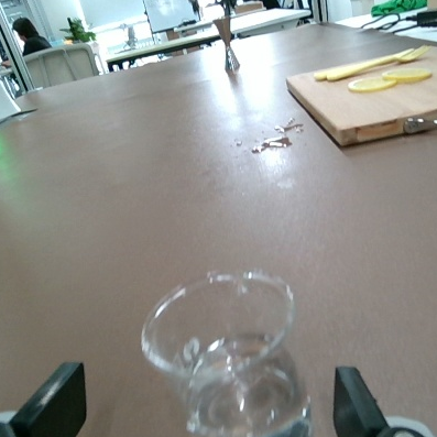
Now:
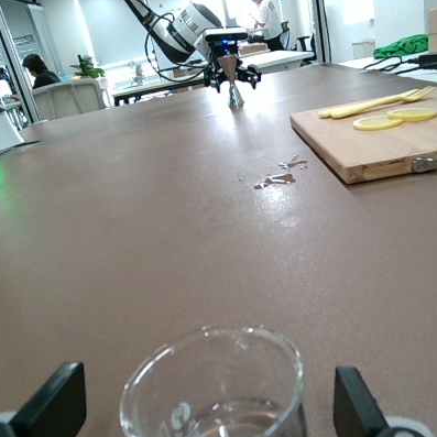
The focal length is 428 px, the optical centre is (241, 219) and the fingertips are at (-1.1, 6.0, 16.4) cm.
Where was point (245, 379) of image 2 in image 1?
[246, 317]
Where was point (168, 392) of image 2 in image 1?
[181, 329]
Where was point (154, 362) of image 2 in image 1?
[168, 303]
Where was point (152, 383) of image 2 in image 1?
[167, 321]
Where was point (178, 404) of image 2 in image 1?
[190, 339]
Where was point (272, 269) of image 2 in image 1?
[270, 227]
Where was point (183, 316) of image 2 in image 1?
[188, 271]
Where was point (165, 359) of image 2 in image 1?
[178, 301]
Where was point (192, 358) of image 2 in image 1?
[200, 301]
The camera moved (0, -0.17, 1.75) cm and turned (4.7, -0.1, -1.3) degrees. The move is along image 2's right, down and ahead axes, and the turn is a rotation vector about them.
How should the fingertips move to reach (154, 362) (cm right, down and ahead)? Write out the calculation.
Same point in image 1: (168, 303)
Lens distortion: too large to triangulate
Depth: about 19.1 cm
Right of the camera = (x - centre x) * depth / focal length = (154 - 241) * 19.1 / 428 = -3.9 cm
Down from the camera = (y - centre y) * depth / focal length = (362 - 219) * 19.1 / 428 = 6.4 cm
From the fingertips = (right, down, depth) - fingertips = (-3.9, 6.4, 19.1) - (-1.1, 6.0, 16.4) = (-2.8, 0.4, 2.7) cm
Is that point where the fingertips would close? no
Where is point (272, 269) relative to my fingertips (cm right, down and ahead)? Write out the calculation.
Same point in image 1: (270, 227)
Lens distortion: small
With the camera's turn undone = (270, 227) rotated by (-4.7, 0.1, 1.3) degrees = (270, 263)
Disparity in y = 263 - 269 = -6 px, too small to triangulate
Depth: about 27.6 cm
Right of the camera = (x - centre x) * depth / focal length = (272 - 241) * 27.6 / 428 = 2.0 cm
Down from the camera = (y - centre y) * depth / focal length = (269 - 219) * 27.6 / 428 = 3.2 cm
From the fingertips = (right, down, depth) - fingertips = (2.0, 3.2, 27.6) - (-1.1, 6.0, 16.4) = (3.1, -2.8, 11.2) cm
Is that point where the fingertips would close? no
